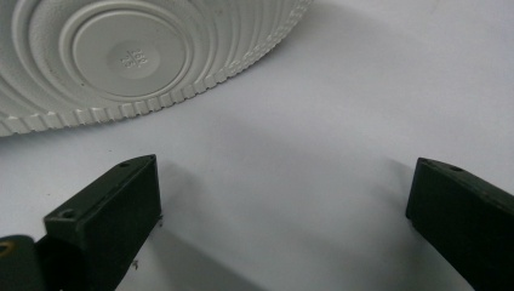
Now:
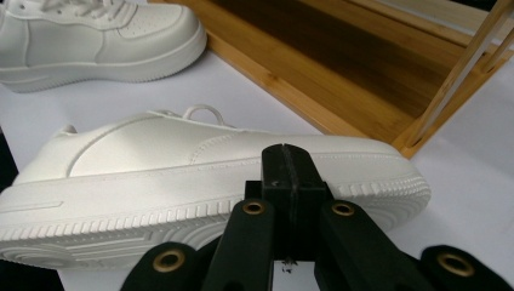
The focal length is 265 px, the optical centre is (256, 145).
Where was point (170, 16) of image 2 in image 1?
out of view
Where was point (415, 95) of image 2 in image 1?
out of view
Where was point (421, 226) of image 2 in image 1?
[343, 27]
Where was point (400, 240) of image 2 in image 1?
[322, 49]
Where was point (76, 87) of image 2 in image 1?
out of view
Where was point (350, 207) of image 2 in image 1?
on the gripper
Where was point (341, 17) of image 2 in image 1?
out of view
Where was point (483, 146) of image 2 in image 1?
out of view
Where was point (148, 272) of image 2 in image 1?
on the gripper
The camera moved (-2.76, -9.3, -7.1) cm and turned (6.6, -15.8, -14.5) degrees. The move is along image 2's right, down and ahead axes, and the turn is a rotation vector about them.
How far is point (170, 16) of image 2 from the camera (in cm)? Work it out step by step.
In image 1: out of view, so can't triangulate
Estimated depth ~ 30.4 cm
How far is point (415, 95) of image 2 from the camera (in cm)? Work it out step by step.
In image 1: out of view, so can't triangulate
Estimated depth ~ 27.0 cm
